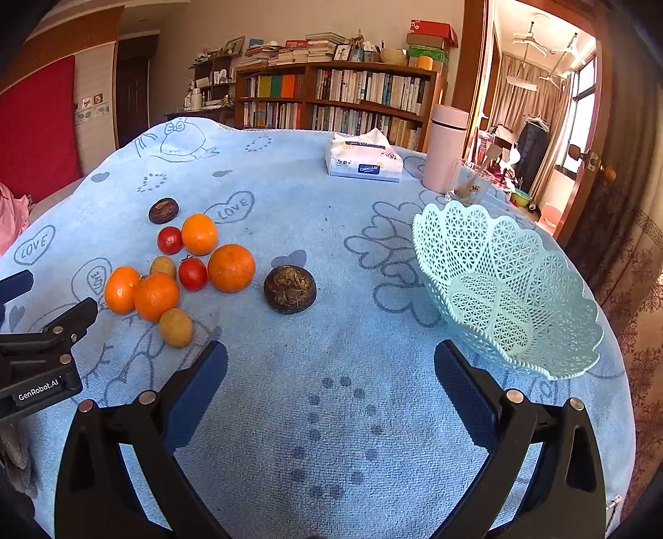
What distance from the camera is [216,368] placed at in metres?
0.10

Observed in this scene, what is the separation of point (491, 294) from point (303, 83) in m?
1.80

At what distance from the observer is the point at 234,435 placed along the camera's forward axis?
0.371ft

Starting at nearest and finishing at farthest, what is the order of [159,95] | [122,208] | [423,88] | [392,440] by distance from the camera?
[392,440], [122,208], [423,88], [159,95]

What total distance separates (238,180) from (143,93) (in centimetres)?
529.9

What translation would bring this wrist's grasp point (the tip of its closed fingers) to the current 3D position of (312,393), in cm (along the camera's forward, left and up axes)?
(1.4, 1.1, -3.8)

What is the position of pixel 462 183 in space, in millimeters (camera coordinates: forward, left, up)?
(367, -225, 148)

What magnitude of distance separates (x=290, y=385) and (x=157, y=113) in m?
5.08

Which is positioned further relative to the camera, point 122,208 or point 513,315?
point 122,208

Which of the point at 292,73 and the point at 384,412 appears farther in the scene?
the point at 292,73

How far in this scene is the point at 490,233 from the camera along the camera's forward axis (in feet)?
0.83

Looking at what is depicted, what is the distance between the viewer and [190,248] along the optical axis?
21.7 centimetres

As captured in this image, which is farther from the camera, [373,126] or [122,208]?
[373,126]

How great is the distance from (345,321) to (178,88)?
4.08m

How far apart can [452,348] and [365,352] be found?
8.4 centimetres

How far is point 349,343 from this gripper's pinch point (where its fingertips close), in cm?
4.7

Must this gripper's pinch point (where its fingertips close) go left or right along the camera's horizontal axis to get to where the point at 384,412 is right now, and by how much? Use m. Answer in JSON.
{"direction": "right", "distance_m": 0.033}

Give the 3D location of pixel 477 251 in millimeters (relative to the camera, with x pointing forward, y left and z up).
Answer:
(255, -169, 23)

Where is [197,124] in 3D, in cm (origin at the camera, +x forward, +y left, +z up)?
(44.8, 29.5, 33.1)

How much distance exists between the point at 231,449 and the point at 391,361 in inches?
4.68

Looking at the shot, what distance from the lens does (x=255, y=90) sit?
65.23 inches

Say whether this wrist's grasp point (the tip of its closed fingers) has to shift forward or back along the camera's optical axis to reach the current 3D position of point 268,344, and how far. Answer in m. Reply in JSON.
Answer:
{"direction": "forward", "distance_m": 0.038}

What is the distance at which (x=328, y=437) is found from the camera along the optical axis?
0.12 meters

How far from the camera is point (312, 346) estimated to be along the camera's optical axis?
0.558 ft

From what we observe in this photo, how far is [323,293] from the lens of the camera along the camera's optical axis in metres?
0.21

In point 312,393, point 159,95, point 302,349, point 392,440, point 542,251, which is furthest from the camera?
point 159,95

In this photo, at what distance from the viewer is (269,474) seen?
99 mm
